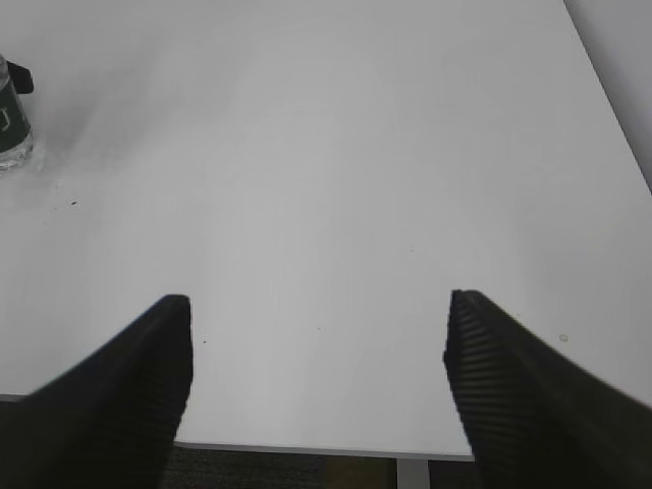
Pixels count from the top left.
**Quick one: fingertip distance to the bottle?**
389 millimetres

